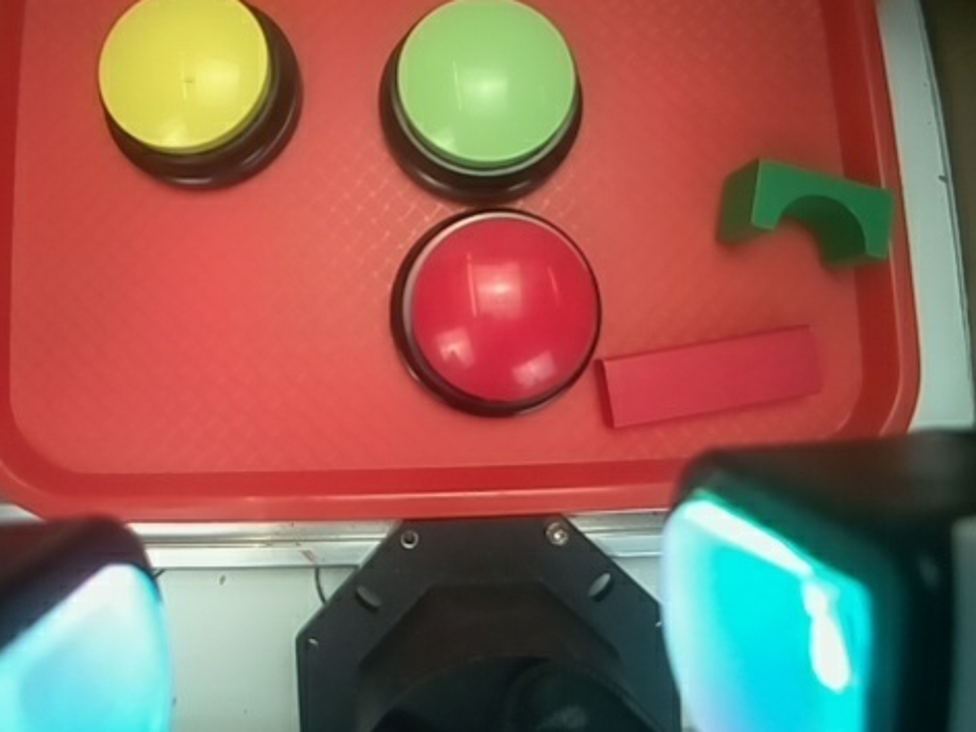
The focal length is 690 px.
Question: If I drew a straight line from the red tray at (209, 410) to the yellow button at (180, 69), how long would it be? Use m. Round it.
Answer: around 0.14 m

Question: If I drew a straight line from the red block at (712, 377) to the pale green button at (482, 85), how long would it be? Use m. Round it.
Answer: around 0.15 m

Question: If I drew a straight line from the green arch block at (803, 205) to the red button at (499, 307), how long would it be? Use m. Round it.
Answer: around 0.14 m

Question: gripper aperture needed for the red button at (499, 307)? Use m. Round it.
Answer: around 0.08 m

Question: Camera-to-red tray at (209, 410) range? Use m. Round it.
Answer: around 0.29 m

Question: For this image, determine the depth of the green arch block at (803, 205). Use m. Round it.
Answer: around 0.28 m

